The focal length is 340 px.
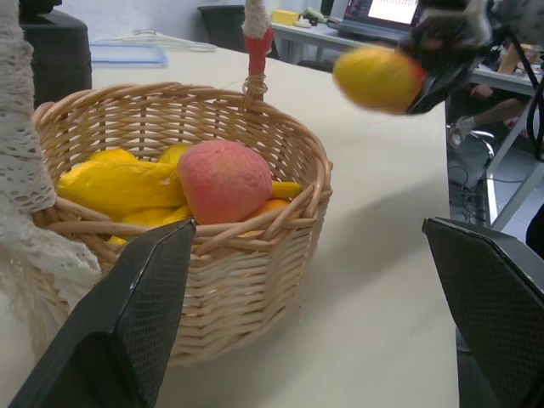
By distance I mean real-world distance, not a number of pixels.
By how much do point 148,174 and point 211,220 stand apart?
50 millimetres

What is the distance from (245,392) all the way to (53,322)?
113 millimetres

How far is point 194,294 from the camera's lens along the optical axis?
0.14 metres

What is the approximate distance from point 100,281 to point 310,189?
11.9cm

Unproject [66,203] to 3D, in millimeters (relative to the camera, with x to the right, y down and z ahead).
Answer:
(-80, -1, 131)

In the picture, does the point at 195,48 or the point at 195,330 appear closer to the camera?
the point at 195,330

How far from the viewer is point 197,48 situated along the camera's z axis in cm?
83.4

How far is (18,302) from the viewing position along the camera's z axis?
0.17 meters

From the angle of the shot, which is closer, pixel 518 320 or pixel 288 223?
pixel 518 320

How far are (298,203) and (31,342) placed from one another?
0.557 ft

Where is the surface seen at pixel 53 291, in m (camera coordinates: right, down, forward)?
(-0.103, 0.041, 0.158)

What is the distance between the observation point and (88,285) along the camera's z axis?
0.13m

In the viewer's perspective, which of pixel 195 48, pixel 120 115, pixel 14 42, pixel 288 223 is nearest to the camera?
pixel 14 42

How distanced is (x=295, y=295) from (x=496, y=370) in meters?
0.14

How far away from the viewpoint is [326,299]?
25.2cm

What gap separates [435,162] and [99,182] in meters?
0.45

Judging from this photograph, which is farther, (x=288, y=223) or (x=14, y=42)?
(x=288, y=223)

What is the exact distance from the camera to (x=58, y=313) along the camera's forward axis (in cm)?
17.0

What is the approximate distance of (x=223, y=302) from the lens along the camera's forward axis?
0.511ft

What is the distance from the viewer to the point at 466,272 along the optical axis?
0.262ft

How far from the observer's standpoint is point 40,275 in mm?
157

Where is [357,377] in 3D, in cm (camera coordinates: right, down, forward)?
(5.3, 10.7, 20.6)

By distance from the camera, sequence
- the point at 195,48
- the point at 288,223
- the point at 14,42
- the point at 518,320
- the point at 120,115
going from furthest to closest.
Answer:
the point at 195,48, the point at 120,115, the point at 288,223, the point at 14,42, the point at 518,320
